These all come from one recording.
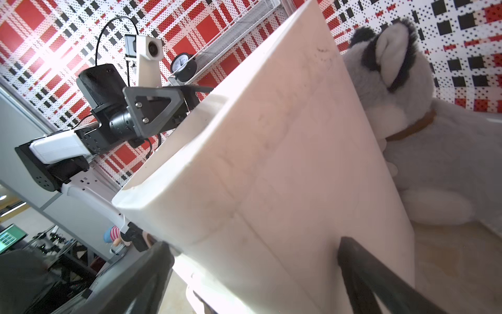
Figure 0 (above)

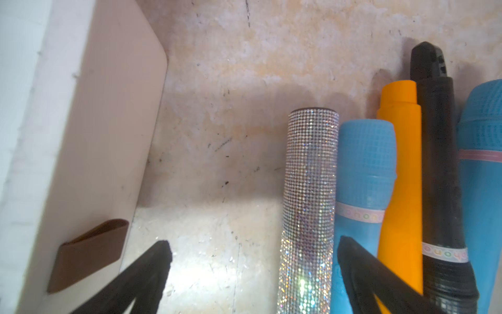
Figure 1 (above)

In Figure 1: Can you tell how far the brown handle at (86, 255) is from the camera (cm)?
~8.7cm

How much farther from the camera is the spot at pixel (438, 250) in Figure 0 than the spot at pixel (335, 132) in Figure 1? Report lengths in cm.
6.6cm

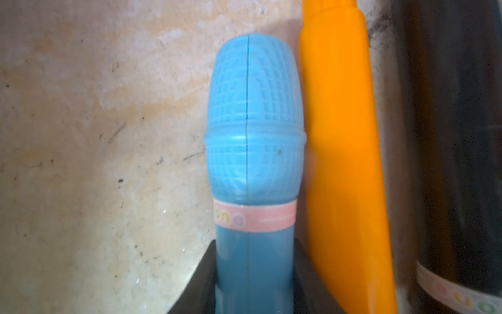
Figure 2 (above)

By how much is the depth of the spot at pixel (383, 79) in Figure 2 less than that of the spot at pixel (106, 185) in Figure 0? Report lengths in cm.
40.9cm

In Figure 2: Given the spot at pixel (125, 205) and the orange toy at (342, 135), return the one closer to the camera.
the orange toy at (342, 135)

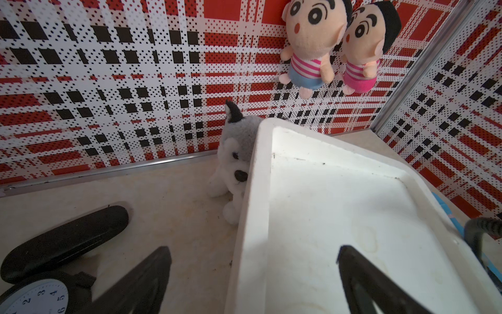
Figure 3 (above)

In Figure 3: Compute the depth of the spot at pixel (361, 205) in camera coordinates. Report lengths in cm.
~18.9cm

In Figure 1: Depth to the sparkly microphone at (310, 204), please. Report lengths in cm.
~12.6cm

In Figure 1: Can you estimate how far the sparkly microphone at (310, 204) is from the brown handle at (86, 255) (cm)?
~13.0cm

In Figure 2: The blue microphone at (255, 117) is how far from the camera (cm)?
~6.4cm

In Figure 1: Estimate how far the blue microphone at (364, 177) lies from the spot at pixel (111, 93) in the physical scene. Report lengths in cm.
~16.2cm

